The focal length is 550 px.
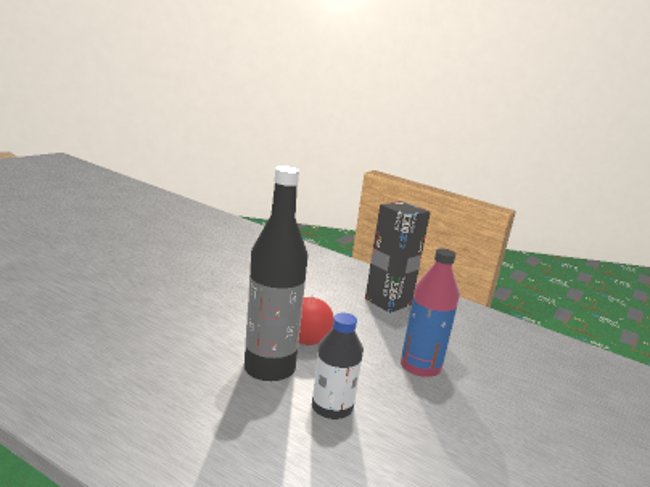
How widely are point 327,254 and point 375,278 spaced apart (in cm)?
24.2

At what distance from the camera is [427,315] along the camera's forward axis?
80.4 cm

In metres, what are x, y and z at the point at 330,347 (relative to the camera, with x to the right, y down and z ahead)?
(0.008, 0.134, 0.697)

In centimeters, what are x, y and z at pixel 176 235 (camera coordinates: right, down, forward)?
(-32.5, -1.5, 126.1)

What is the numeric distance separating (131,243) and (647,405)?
1.023 m

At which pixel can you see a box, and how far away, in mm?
(396, 254), 990 mm

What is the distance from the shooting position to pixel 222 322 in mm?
933

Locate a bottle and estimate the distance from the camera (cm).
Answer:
[277,286], 73.7 cm

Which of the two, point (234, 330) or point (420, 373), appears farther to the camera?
point (234, 330)

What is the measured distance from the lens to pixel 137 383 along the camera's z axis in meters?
0.760

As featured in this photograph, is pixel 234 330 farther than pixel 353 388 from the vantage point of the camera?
Yes

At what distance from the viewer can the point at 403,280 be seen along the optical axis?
3.334 feet

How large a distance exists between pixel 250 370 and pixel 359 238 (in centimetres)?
193.8

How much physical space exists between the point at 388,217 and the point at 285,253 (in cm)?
31.7

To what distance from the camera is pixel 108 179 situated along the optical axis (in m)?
1.576

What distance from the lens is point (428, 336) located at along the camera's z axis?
0.813 m

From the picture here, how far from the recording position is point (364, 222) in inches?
104.97

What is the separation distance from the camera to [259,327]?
2.505ft
